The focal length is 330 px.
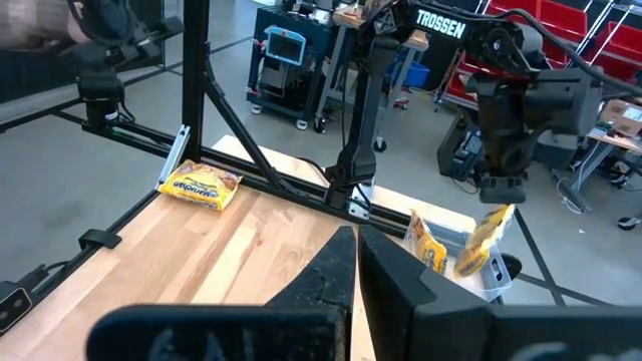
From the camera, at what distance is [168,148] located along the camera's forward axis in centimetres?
78.6

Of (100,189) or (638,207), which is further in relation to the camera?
(638,207)

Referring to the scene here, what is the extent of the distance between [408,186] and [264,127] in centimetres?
129.8

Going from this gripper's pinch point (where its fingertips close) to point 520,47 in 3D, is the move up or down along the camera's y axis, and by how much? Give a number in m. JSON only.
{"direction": "up", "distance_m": 0.185}

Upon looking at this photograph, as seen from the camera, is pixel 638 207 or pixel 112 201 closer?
pixel 112 201

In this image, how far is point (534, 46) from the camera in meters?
0.404

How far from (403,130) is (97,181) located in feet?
9.166

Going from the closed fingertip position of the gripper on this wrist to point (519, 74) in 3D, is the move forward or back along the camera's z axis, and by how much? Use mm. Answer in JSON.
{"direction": "forward", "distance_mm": 282}

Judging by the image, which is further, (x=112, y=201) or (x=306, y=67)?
(x=306, y=67)

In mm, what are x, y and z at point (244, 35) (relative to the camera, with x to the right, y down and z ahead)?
(-1126, -2123, 4652)

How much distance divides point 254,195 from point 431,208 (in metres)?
0.486

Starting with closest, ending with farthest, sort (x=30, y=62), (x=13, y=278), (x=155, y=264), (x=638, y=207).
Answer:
(x=155, y=264) → (x=13, y=278) → (x=30, y=62) → (x=638, y=207)

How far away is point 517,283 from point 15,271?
8.457 ft

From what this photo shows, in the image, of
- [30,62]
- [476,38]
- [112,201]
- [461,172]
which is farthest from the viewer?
[461,172]

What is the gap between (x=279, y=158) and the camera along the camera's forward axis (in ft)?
2.919

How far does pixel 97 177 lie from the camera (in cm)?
181.5

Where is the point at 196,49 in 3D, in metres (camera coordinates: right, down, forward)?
(-0.238, -0.251, 0.608)

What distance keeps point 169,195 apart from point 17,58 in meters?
2.259

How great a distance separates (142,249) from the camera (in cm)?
55.8

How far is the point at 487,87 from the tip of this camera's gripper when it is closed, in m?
0.405

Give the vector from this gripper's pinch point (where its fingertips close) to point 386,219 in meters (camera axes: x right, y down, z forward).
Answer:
(0.148, 0.071, 0.687)

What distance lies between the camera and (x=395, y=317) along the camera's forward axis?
0.067 m

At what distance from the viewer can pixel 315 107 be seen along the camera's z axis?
9.788ft

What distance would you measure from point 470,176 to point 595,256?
1.092 metres

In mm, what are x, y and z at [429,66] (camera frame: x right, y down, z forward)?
(1279, -1378, 3832)

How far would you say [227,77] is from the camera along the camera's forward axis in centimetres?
341.6

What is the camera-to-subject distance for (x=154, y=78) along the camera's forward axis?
295.3 cm
